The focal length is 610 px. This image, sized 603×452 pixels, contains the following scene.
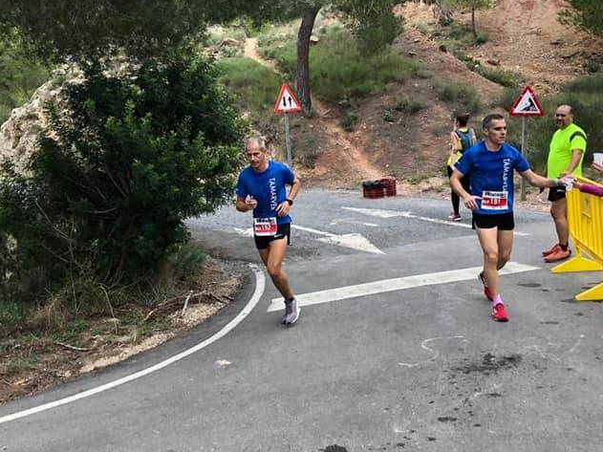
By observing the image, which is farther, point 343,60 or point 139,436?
point 343,60

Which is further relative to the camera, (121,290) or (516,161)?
(121,290)

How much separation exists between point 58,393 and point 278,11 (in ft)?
20.7

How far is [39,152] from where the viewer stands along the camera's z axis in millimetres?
7842

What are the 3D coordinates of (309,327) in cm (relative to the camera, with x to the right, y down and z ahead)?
(8, 101, 626)

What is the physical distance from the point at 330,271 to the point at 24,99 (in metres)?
32.9

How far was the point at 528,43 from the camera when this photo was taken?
1318 inches

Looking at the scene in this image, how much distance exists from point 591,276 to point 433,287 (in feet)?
6.11

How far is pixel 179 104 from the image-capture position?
26.2 ft

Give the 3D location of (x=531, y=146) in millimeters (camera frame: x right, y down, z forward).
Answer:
(6726, -2334, 17956)

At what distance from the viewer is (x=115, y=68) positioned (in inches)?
334

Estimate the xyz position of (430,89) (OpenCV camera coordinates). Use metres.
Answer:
(5.18, -5.50, 24.43)

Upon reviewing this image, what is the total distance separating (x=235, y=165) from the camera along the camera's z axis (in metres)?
8.16

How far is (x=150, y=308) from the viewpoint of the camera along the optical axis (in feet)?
24.5

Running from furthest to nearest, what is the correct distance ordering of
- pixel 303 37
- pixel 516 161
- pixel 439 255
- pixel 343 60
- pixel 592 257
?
pixel 343 60
pixel 303 37
pixel 439 255
pixel 592 257
pixel 516 161

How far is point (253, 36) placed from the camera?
38688mm

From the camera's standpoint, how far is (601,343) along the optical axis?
5.27m

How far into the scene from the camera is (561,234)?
7.93 meters

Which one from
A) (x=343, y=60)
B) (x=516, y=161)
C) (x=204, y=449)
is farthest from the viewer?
(x=343, y=60)

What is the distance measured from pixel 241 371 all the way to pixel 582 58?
30.9 metres

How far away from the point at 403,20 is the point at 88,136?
21.8 meters

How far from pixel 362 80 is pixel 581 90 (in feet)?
31.1

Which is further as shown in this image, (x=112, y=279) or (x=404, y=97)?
(x=404, y=97)
